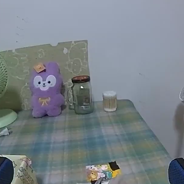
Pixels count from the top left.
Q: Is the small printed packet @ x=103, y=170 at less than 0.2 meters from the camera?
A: No.
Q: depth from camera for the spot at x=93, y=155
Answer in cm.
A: 47.6 centimeters.
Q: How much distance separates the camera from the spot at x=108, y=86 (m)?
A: 0.844 meters.
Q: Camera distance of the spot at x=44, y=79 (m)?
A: 0.736 meters.
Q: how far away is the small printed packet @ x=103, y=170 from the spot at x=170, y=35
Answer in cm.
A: 69.9 centimeters.
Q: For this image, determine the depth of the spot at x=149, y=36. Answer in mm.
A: 793 millimeters.
